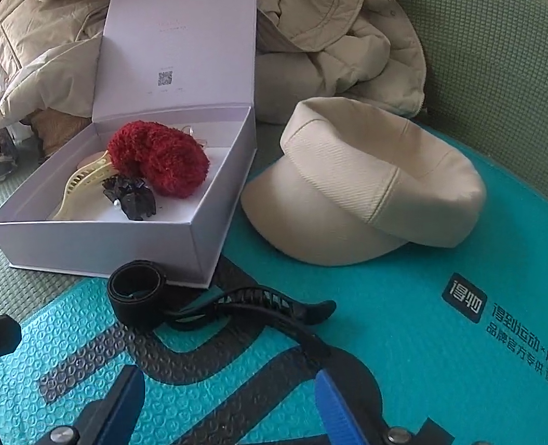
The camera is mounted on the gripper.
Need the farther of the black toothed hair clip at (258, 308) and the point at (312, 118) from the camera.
The point at (312, 118).
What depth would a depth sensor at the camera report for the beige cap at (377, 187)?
Approximately 20.9 cm.
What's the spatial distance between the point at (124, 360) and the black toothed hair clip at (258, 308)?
Approximately 9.6 cm.
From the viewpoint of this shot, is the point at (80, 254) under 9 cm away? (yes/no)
No.
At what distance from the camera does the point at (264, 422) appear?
Approximately 15.5 cm.
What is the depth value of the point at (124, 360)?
Approximately 17.9 cm.
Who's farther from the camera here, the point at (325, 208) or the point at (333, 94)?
The point at (333, 94).
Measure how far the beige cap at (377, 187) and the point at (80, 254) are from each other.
Approximately 22.8 cm.
